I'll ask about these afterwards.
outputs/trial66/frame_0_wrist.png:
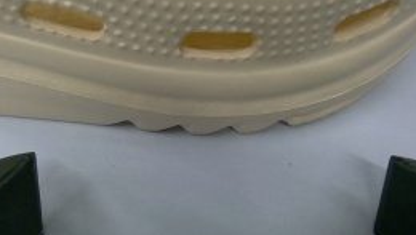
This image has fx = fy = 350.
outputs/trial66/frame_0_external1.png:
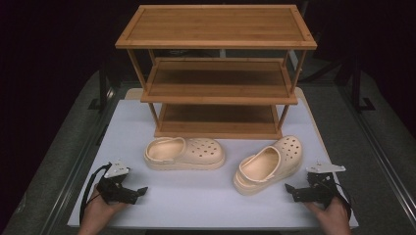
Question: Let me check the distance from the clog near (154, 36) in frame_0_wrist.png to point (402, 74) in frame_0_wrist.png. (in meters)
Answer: 0.102 m.

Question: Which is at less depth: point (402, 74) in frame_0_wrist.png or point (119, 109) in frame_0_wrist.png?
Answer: Point (119, 109) in frame_0_wrist.png.

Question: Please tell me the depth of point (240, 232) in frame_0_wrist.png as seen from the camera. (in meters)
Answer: 0.105 m.

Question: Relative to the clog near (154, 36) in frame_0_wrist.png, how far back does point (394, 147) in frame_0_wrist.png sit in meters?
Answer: 0.037 m.

